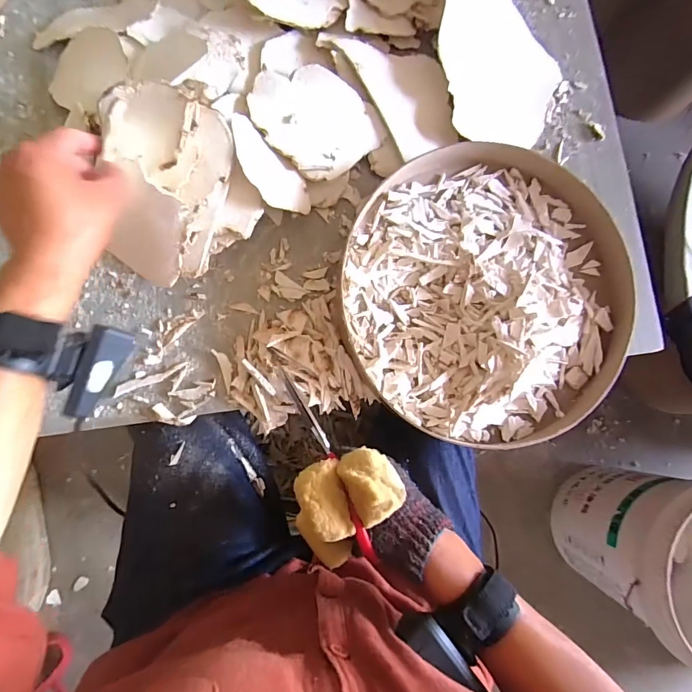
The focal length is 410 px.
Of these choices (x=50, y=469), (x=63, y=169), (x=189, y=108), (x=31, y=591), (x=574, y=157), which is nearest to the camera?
(x=63, y=169)

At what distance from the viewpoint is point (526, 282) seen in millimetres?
417

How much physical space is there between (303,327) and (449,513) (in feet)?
0.805

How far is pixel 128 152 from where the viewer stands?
370 millimetres

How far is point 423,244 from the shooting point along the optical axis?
429 millimetres

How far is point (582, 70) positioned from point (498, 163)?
179 mm

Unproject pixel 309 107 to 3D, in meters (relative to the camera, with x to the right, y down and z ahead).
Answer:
(-0.037, -0.246, 0.427)

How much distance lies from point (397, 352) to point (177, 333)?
22.6 centimetres

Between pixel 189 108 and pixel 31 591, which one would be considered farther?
pixel 31 591

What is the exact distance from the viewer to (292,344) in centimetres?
41.0

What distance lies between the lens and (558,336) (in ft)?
1.392

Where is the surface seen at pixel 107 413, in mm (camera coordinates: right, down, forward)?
(-240, 68, 418)

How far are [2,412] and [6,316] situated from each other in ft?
0.196

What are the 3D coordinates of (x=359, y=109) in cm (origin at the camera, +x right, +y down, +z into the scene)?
(1.5, -25.4, 44.5)

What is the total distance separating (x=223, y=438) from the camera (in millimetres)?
472

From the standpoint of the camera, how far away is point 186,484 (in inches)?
17.13

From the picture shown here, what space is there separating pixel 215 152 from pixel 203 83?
0.304 ft

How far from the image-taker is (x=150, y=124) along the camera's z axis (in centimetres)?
37.4

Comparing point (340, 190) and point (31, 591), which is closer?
point (340, 190)

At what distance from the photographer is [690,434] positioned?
0.927 meters

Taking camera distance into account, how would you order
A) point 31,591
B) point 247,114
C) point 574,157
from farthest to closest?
point 31,591 > point 574,157 > point 247,114

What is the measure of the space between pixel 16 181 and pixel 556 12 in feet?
1.981

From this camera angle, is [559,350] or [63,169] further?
[559,350]
